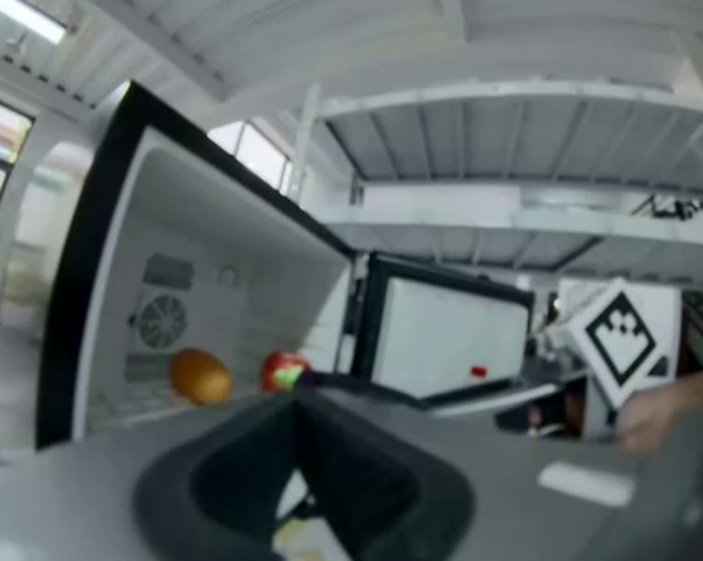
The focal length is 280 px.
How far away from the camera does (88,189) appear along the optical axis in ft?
0.333

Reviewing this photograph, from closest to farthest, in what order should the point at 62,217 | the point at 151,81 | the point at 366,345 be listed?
the point at 62,217
the point at 366,345
the point at 151,81

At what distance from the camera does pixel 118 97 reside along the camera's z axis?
10.9cm

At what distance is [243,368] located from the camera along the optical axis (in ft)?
1.608

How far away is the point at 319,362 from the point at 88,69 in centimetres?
337.0

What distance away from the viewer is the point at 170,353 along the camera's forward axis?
14.49 inches

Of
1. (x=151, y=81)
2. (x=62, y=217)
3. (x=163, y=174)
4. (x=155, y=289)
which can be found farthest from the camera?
(x=151, y=81)

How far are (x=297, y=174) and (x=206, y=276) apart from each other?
0.610 meters

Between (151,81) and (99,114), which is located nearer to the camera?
(99,114)

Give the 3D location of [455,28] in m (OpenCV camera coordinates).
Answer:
(0.639, -1.331, 1.188)

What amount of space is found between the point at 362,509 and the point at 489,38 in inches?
78.83

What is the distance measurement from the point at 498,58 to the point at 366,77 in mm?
821

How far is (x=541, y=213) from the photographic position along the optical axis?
660mm

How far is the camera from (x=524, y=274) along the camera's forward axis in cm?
117.4

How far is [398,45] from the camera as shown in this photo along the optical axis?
4.784 feet

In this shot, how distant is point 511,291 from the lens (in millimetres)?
568

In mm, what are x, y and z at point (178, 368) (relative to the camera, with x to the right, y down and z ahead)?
(-208, 114, 299)

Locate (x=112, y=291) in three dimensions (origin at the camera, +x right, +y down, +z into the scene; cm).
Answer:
(-29.6, 2.1, 27.5)

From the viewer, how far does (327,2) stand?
1.233 m

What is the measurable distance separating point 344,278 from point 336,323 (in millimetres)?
74

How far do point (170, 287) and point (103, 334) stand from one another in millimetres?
119

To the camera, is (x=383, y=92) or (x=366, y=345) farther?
(x=383, y=92)

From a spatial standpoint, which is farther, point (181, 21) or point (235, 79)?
point (235, 79)
